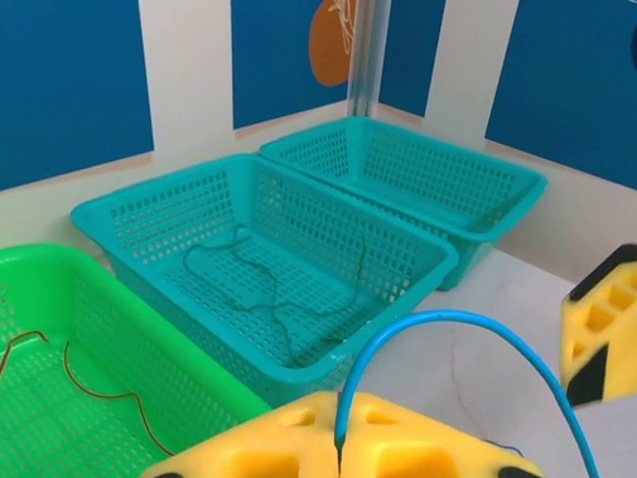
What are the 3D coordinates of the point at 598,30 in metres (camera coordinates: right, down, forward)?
(0.349, -0.260, 0.599)

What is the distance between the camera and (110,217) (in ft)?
1.843

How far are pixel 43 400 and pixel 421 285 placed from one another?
0.354 meters

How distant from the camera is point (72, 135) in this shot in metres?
0.542

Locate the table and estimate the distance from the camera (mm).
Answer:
(485, 373), 511 mm

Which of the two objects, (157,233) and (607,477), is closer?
(607,477)

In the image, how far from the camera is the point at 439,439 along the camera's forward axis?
0.072 meters

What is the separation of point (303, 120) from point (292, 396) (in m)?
0.516

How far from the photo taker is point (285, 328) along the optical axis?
0.544 m

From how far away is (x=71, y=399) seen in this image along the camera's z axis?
448 millimetres

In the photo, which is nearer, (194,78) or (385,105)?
(194,78)

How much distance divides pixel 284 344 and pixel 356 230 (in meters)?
0.160

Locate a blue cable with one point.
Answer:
[435,315]

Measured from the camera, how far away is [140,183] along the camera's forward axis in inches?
23.31

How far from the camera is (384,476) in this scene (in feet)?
0.232

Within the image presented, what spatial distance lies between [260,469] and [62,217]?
57.5cm

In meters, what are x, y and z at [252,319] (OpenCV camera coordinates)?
(-0.072, 0.089, 0.553)

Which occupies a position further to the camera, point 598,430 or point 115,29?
point 115,29

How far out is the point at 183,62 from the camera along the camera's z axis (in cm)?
60.2
